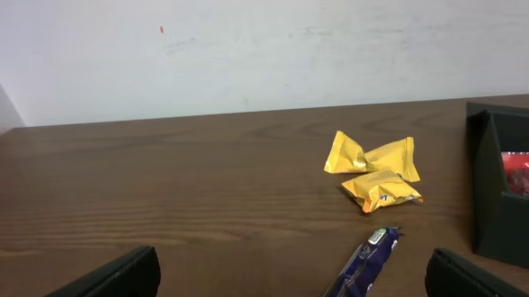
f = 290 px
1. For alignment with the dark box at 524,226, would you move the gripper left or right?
right
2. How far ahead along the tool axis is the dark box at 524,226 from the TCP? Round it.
roughly 0.12 meters
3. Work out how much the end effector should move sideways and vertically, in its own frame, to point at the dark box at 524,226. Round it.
0.20 meters to the right, then 0.08 meters down
